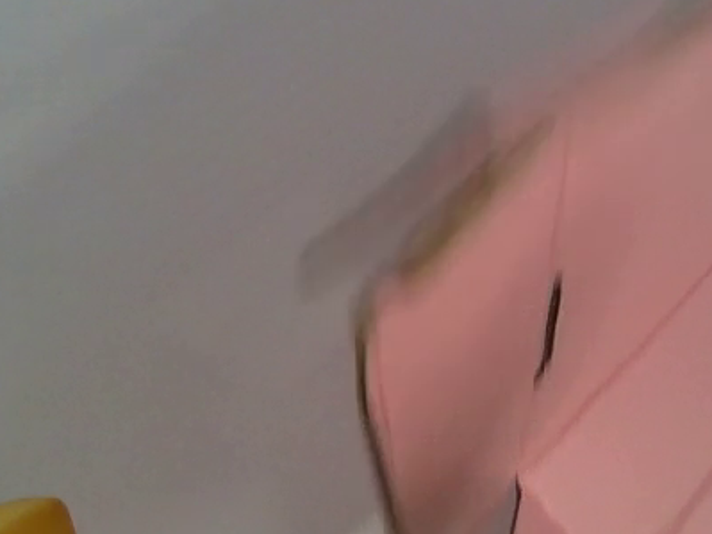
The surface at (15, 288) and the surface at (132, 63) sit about 6.2 centimeters from each other.
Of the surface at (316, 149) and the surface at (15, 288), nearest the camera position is the surface at (15, 288).
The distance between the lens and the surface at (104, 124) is 17.5 centimeters.
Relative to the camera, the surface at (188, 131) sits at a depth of 18.1 centimeters.
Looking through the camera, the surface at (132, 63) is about 18.1 centimeters away.
